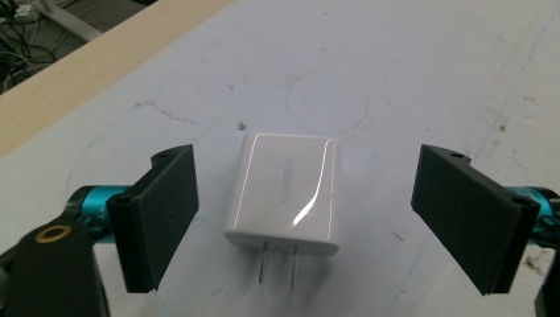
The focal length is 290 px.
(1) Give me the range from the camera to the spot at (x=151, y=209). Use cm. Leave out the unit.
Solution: 7.3
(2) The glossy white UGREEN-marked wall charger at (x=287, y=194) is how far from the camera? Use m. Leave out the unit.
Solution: 0.121
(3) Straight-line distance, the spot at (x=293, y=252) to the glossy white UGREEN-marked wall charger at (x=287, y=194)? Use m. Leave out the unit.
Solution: 0.026
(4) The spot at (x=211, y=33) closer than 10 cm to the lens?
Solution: No.
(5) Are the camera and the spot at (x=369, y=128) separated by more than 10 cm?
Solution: Yes.
